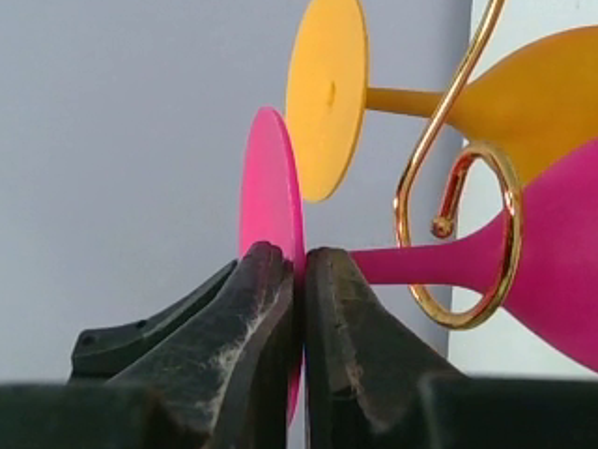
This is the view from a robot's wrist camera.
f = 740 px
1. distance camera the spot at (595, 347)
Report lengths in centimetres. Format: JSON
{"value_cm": 18.0}
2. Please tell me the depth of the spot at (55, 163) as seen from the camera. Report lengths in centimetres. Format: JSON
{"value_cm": 72.7}
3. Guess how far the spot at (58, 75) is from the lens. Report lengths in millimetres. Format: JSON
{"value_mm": 722}
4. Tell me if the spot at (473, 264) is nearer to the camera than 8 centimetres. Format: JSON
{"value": false}
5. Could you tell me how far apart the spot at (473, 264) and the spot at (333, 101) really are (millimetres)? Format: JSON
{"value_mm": 93}
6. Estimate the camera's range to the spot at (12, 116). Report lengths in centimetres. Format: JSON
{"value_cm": 71.1}
